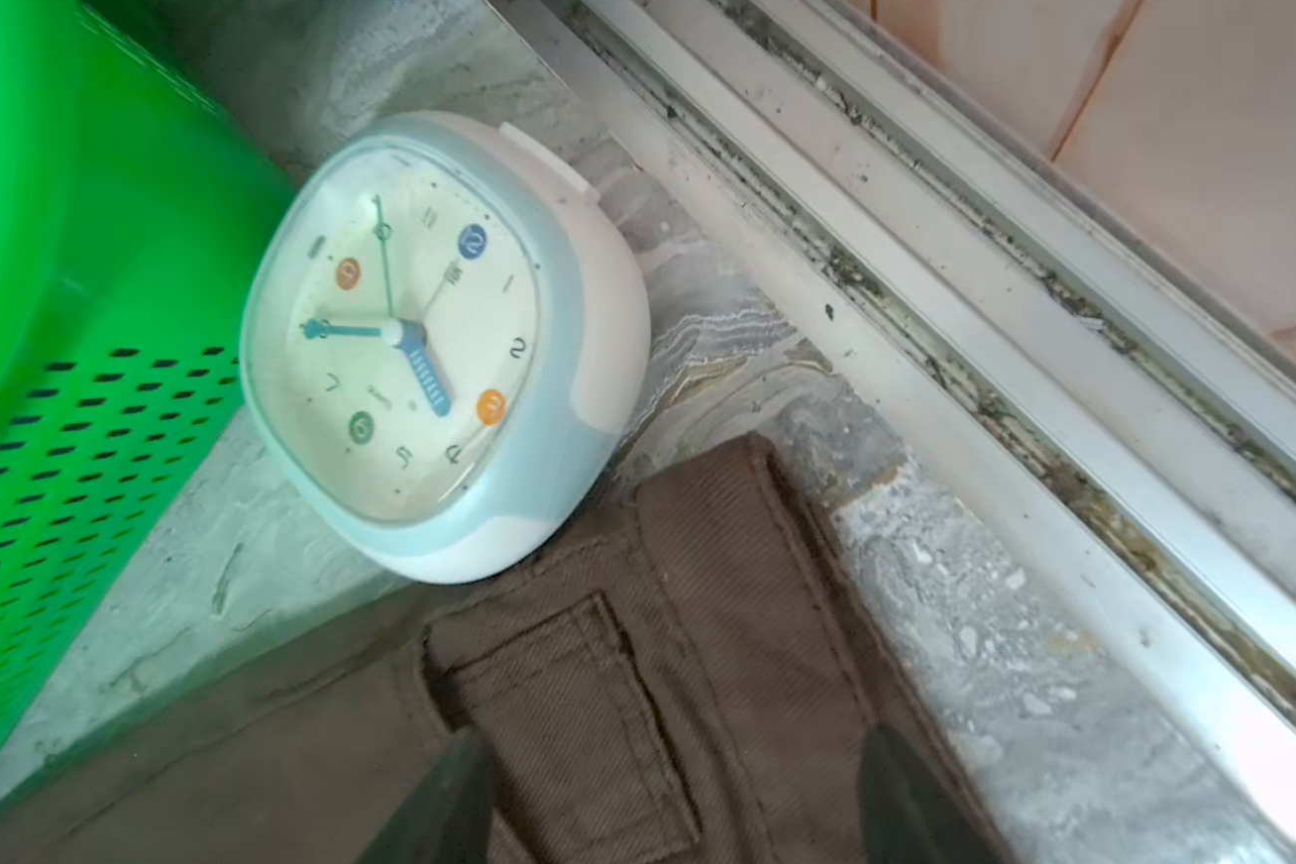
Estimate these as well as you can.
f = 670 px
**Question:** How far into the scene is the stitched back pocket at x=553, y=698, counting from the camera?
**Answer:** About 16 centimetres

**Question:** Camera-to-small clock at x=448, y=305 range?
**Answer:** About 16 centimetres

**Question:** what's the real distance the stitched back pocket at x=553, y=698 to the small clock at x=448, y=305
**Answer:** About 9 centimetres

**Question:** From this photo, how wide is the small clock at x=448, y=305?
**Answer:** About 10 centimetres

